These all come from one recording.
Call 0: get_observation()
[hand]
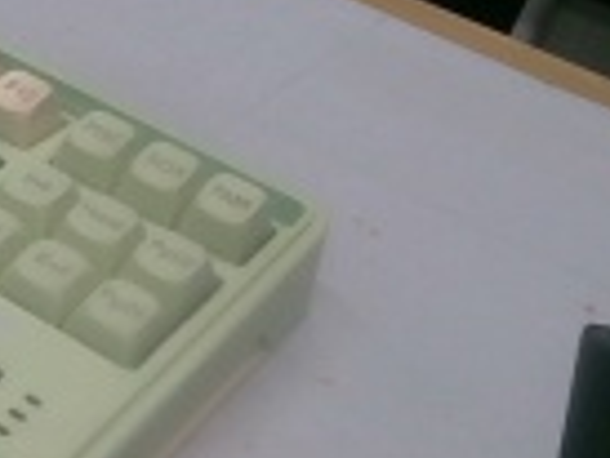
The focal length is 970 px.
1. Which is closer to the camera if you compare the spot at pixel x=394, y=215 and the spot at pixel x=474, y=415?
spot at pixel x=474, y=415
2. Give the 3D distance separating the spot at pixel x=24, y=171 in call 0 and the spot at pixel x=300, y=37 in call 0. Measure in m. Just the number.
0.229
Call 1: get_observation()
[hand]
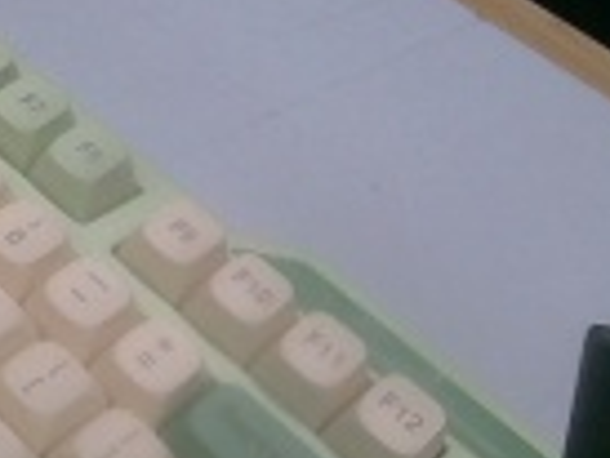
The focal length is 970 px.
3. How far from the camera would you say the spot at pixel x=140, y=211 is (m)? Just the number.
0.212
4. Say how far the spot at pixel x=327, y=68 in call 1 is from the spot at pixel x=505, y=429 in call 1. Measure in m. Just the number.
0.187
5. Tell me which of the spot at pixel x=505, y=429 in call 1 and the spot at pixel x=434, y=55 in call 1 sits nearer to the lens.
spot at pixel x=505, y=429 in call 1
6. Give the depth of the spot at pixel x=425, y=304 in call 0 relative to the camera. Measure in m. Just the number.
0.298
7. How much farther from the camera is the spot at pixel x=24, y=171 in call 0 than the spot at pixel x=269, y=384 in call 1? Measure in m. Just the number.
0.041
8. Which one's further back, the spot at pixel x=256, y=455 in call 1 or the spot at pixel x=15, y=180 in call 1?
spot at pixel x=15, y=180 in call 1
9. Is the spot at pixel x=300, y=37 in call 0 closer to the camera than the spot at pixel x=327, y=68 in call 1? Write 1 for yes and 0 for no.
0
